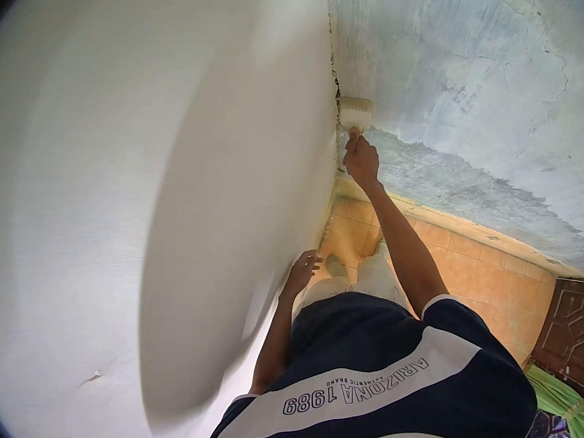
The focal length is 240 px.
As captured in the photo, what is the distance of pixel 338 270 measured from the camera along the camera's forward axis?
4.704ft

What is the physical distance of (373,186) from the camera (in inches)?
18.47

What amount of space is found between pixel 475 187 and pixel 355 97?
20.64 inches

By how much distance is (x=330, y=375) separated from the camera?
0.830 feet

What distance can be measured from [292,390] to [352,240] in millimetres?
1299

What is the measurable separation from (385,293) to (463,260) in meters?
1.138

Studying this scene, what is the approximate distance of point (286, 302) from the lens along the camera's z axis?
571 mm

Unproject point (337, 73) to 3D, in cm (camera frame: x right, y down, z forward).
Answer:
(8.5, -28.5, 39.4)

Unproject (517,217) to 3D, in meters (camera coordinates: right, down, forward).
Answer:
(0.914, -0.010, 0.637)

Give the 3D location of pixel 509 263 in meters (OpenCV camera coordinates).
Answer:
(1.623, 0.332, 1.194)

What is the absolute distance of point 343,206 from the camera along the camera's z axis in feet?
5.052

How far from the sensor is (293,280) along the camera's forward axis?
60.9 centimetres

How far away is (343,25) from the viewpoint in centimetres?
26.6

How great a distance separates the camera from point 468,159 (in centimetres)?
49.5

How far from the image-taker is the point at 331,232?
1.529 meters

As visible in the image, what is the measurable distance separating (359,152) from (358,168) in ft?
0.119
